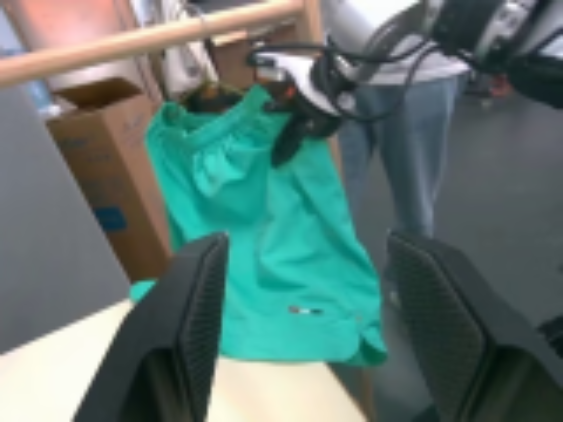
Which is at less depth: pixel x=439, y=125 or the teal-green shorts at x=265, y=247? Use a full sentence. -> Between pixel x=439, y=125 and the teal-green shorts at x=265, y=247, the one more in the foreground is the teal-green shorts at x=265, y=247.
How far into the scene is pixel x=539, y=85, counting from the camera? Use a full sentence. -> Pixel x=539, y=85 appears at a camera distance of 297 mm.
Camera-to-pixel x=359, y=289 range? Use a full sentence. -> Pixel x=359, y=289 has a depth from the camera of 409 mm.
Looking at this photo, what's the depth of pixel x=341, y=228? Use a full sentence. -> The range from the camera to pixel x=341, y=228 is 405 mm.
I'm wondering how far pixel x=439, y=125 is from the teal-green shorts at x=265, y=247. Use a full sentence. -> The distance from the teal-green shorts at x=265, y=247 to pixel x=439, y=125 is 647 mm.
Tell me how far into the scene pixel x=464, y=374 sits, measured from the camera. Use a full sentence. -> The distance from the camera to pixel x=464, y=374 is 66 mm.
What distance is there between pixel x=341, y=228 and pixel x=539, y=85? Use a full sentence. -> Measured point to point, pixel x=341, y=228 and pixel x=539, y=85 are 228 mm apart.
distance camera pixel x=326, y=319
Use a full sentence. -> From the viewpoint of this photo, pixel x=326, y=319 is 388 mm away.
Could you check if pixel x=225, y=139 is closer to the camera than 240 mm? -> No
